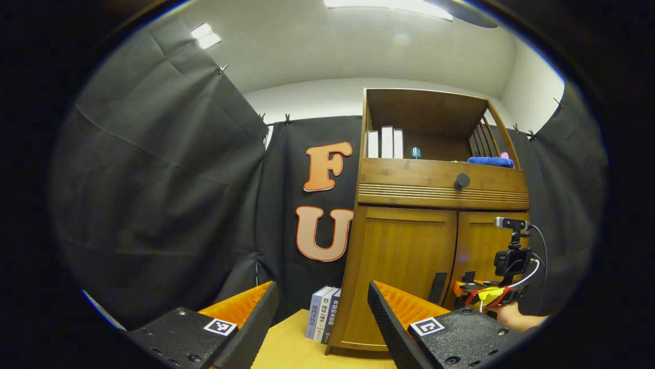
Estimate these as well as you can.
- What's the as-the-crow-flies distance from the shoe cabinet located at (435, 214) to pixel (252, 231)?
(A) 872 millimeters (B) 1301 millimeters
- A
- What's the as-the-crow-flies distance from pixel (279, 124) to pixel (202, 108)?
(A) 153 millimeters (B) 315 millimeters (C) 648 millimeters
- C
- What's the as-the-crow-flies distance from pixel (214, 210) to pixel (403, 287)?
(A) 1206 millimeters (B) 531 millimeters (C) 352 millimeters (D) 800 millimeters
- D
